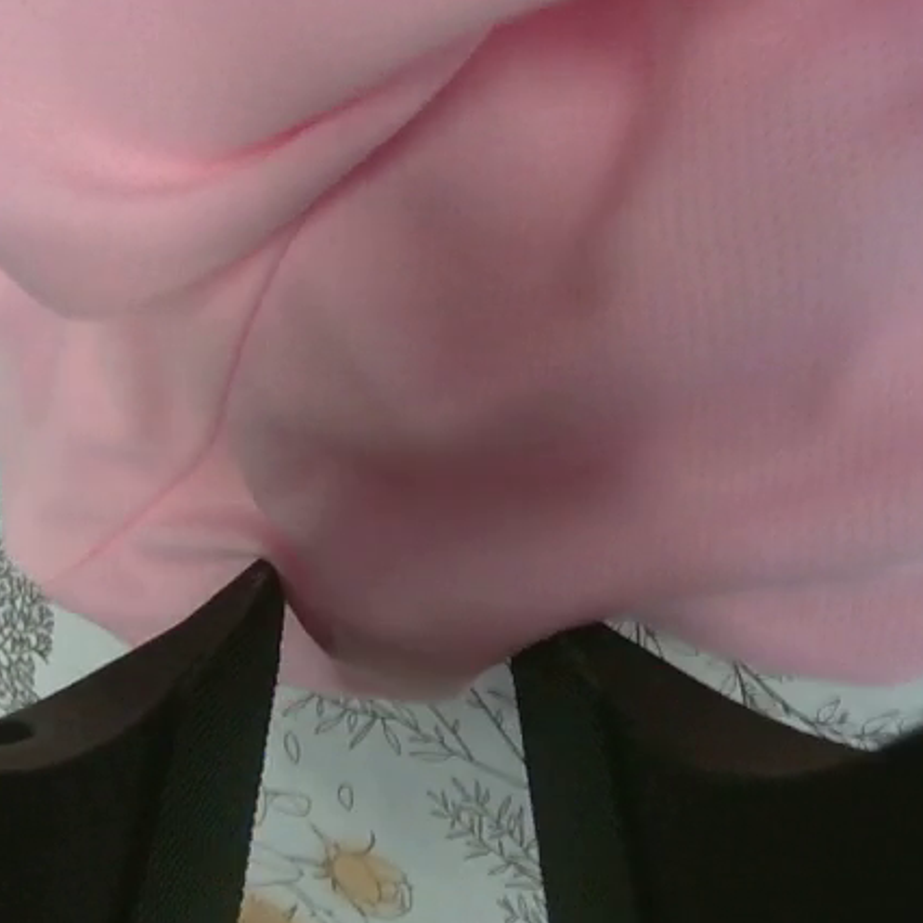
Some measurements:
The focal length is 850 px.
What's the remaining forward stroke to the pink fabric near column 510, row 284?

About 0.007 m.

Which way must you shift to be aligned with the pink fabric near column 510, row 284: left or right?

Right.

